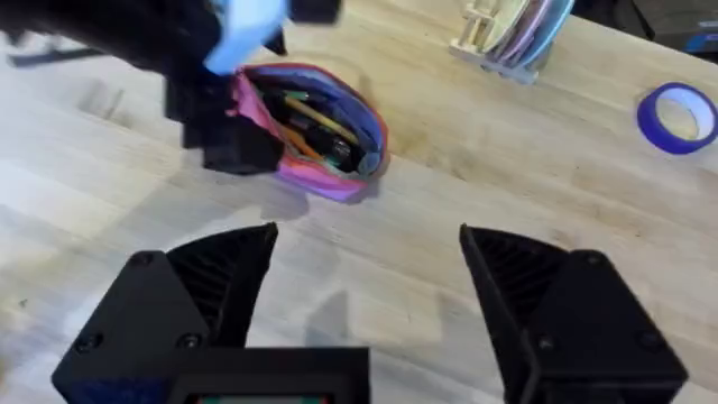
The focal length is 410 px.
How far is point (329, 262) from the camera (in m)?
0.474
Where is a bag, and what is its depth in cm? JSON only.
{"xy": [310, 170], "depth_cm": 44.0}
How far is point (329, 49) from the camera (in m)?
0.563
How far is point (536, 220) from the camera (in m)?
0.506
